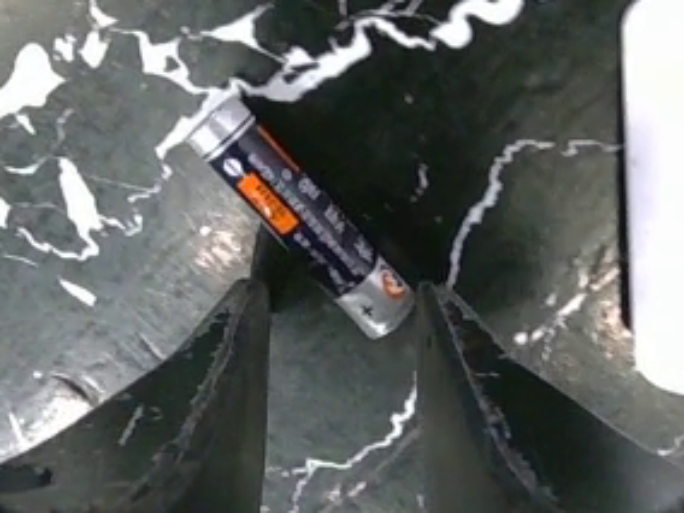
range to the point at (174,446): 86 mm.
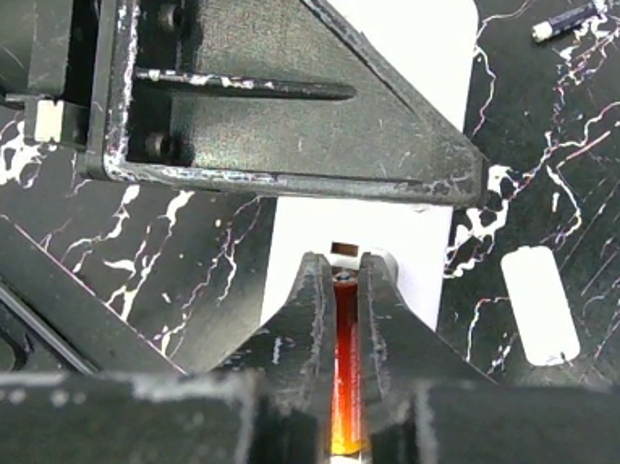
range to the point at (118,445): 34 mm.
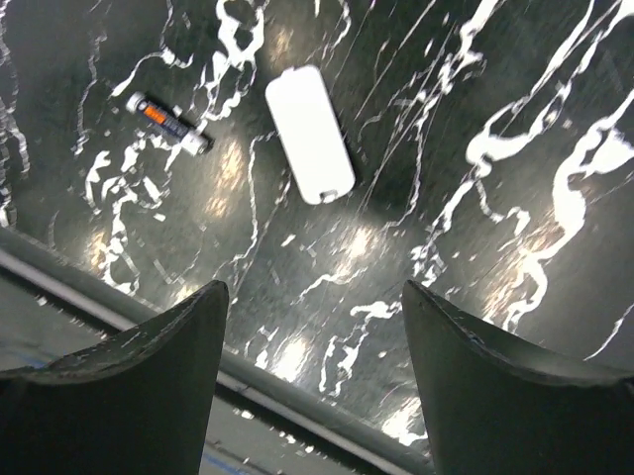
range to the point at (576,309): 192 mm.
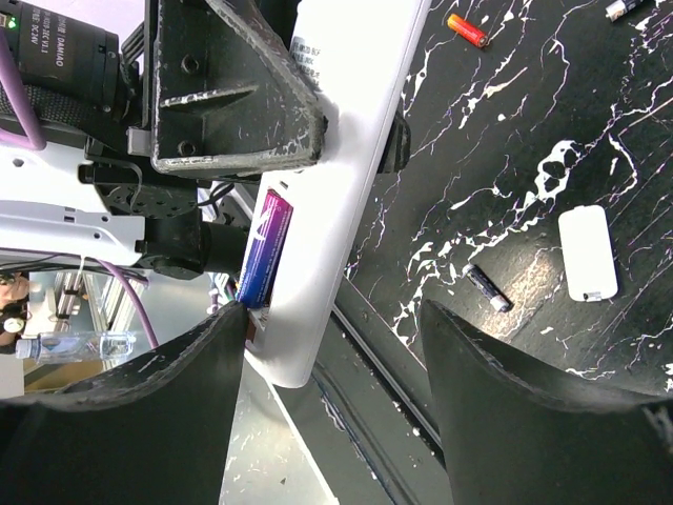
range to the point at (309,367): 141 mm.
